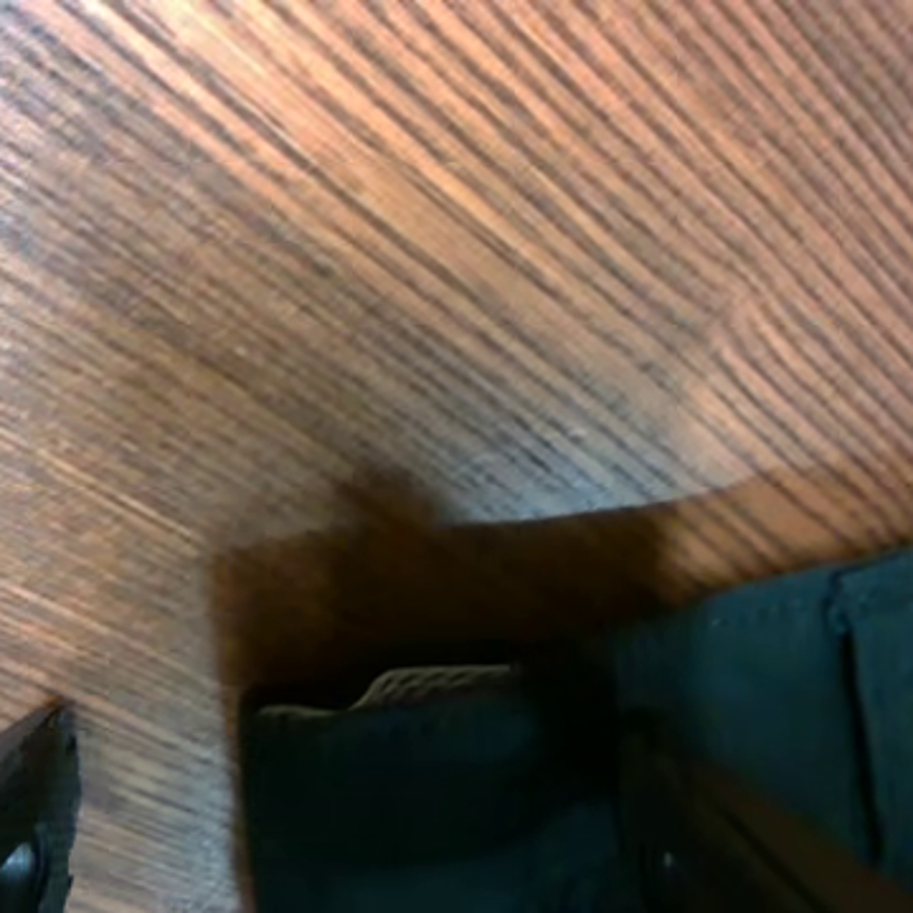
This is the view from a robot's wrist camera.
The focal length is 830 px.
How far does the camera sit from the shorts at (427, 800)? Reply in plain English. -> About 0.107 metres from the camera.
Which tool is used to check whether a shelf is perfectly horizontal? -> A spirit level
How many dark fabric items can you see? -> One
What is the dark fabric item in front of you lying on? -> A wood-grain surface
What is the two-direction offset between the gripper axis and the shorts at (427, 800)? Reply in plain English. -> That's 0.010 metres right and 0.015 metres down.
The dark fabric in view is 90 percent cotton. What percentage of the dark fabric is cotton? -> The dark fabric is 90 percent cotton.
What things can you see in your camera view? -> I can see a dark fabric item with a seam, a brown wood-grain surface, and dark gripper parts at the bottom edge.
